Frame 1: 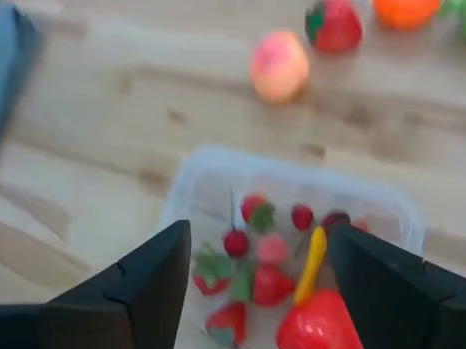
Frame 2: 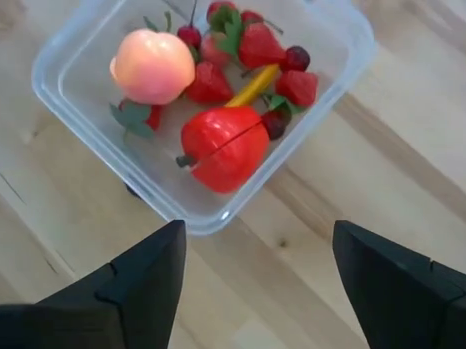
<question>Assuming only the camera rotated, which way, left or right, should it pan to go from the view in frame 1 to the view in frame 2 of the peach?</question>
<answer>Right.</answer>
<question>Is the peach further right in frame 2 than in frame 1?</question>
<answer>No.</answer>
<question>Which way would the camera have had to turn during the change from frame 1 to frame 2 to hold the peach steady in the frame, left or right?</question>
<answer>Left.</answer>
